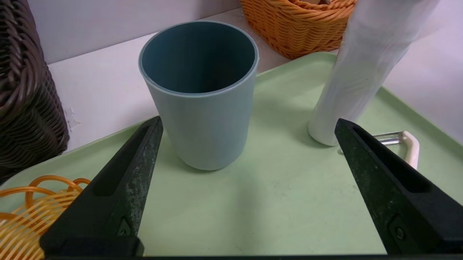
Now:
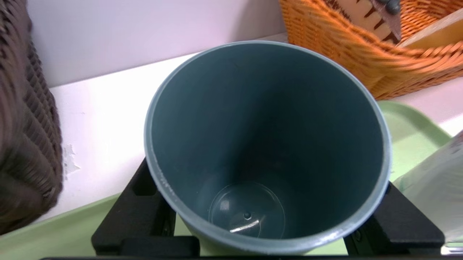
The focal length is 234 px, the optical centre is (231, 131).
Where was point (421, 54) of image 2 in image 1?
[327, 7]
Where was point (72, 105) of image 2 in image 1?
[65, 78]
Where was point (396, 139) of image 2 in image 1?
hidden
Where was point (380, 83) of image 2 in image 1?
[309, 35]
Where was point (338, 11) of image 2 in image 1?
out of view
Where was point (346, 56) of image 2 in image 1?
[280, 16]
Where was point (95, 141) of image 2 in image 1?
[90, 102]
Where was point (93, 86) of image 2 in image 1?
[81, 62]
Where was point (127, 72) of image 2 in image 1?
[109, 49]
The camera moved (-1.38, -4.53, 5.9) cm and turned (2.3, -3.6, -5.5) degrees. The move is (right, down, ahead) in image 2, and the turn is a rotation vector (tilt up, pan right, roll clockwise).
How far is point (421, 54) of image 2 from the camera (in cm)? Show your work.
Match in image 1: (327, 7)
Lens distortion: small
Corrected for the turn = (327, 7) rotated by (-2.3, 3.6, 5.5) degrees = (354, 26)
Shift in x = 354 - 421 = -67 px
Pixels from centre = 354 - 231 = 123 px
Depth = (focal length * move right - pixels from centre * move ahead) / shift = (234 * (-1.38) - 123 * 5.9) / (-67) = (-322.92 - 725.7) / (-67) = -1048.62 / (-67) = 15.7 cm
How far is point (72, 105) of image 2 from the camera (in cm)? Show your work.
Match in image 1: (65, 78)
Lens distortion: small
Corrected for the turn = (65, 78) rotated by (-2.3, 3.6, 5.5) degrees = (93, 76)
Shift in y = 76 - 105 = -29 px
Pixels from centre = 76 - 131 = -55 px
Depth = (focal length * move down - pixels from centre * move ahead) / shift = (234 * (-4.53) - (-55) * 5.9) / (-29) = (-1060.02 - (-324.5)) / (-29) = -735.52 / (-29) = 25.4 cm
